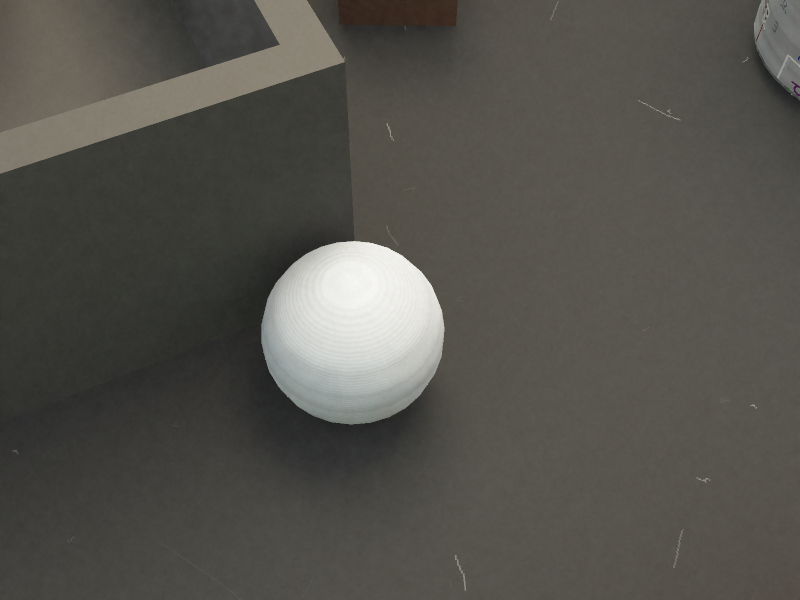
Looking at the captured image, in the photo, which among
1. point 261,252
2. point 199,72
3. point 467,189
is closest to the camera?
point 199,72

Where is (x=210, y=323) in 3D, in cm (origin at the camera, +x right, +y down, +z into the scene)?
(-4.4, 0.6, 22.8)

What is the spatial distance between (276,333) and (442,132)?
0.318 ft

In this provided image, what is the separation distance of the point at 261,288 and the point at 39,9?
13.2 centimetres

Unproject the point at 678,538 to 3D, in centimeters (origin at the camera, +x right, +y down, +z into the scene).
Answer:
(6.0, 5.1, 20.8)

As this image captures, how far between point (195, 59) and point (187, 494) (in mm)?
132

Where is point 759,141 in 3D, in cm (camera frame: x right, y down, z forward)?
(10.0, -4.4, 27.0)

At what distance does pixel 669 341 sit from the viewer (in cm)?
23.5

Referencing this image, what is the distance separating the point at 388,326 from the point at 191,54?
5.14 inches

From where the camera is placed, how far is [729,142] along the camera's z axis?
27.0cm

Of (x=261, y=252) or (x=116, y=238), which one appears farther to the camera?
(x=261, y=252)

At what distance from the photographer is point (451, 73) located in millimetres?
283

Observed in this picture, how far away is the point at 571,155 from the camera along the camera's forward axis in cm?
26.7

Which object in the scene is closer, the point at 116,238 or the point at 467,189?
the point at 116,238

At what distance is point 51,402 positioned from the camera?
0.224 metres

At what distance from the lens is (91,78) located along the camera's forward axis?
277 millimetres

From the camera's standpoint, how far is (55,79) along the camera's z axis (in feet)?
0.907

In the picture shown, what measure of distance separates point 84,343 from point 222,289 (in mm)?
32

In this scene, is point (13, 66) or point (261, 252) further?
point (13, 66)

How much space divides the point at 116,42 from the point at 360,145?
0.266 ft

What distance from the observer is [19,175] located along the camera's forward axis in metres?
0.167

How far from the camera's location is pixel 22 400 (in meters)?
0.219

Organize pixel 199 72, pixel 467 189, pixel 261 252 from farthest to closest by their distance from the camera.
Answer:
pixel 467 189 > pixel 261 252 > pixel 199 72
